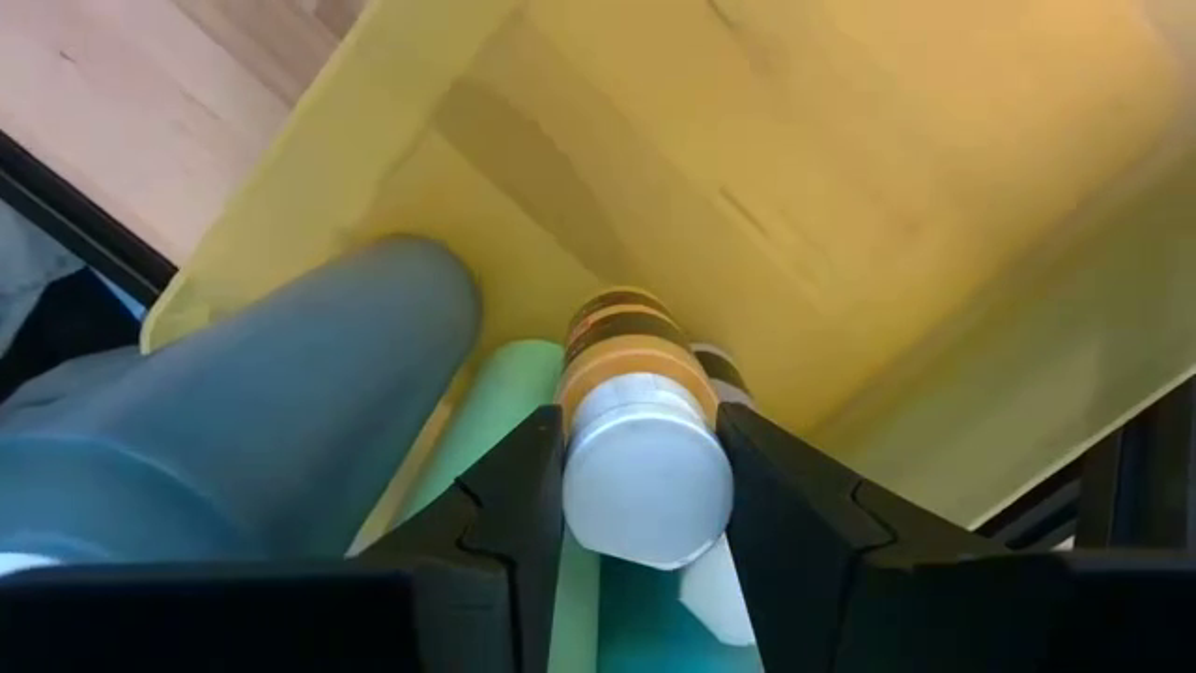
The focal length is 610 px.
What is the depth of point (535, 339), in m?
0.210
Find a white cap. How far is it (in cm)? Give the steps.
Location: (645, 468)
Endpoints: (569, 456), (731, 484)
Apparent size = sqrt((731 - 569)^2 + (484 - 456)^2) = 164 px
True size: about 2.5 cm
Depth = focal length * true size / apparent size = 610 * 2.5 / 164 = 9.3 cm
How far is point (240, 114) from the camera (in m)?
0.190
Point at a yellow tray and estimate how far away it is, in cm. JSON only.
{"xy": [845, 167], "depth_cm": 18.8}
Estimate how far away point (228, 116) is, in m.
0.190
